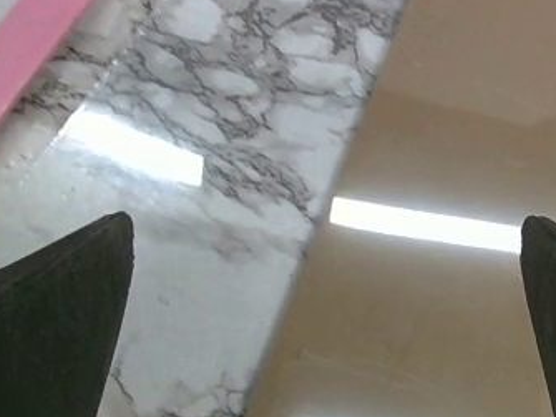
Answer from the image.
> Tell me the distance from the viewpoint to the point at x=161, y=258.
The point at x=161, y=258 appears at a camera distance of 27.3 cm.
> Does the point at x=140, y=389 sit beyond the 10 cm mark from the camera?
Yes
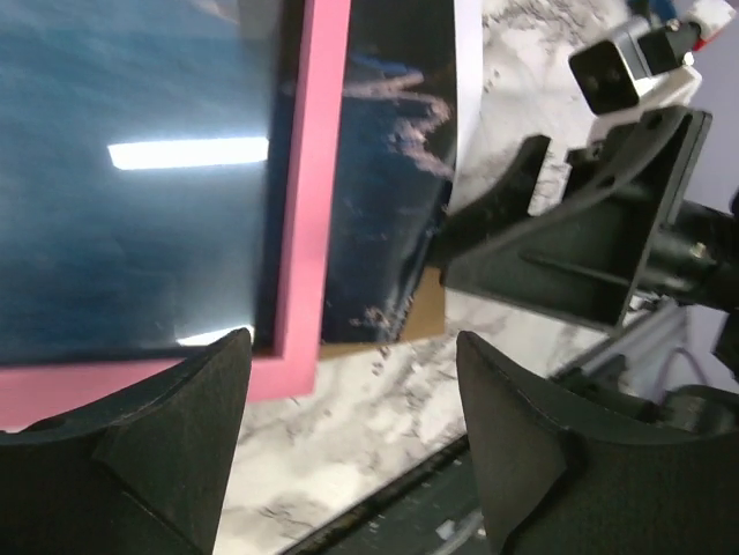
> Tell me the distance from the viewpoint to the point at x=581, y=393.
The point at x=581, y=393 appears at a camera distance of 46.7 cm.
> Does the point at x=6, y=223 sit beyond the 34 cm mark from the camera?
No
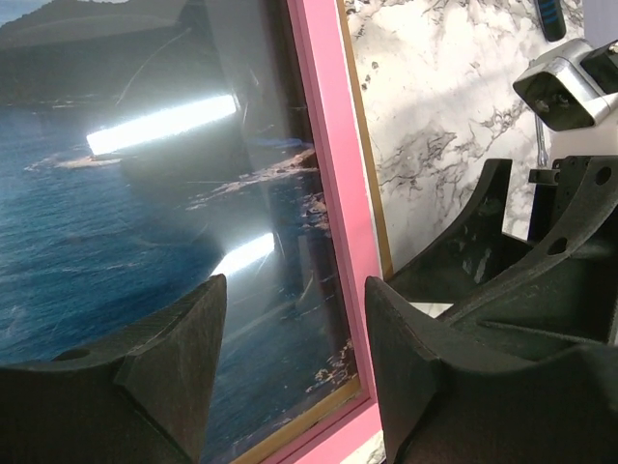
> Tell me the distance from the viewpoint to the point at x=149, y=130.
The point at x=149, y=130 appears at a camera distance of 16.7 cm.
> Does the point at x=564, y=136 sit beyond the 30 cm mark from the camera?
No
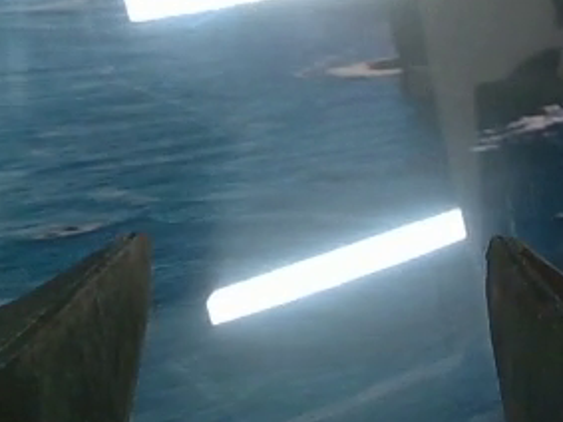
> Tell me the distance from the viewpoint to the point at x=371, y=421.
The point at x=371, y=421 appears at a camera distance of 24.0 cm.
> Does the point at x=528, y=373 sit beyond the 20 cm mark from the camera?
No
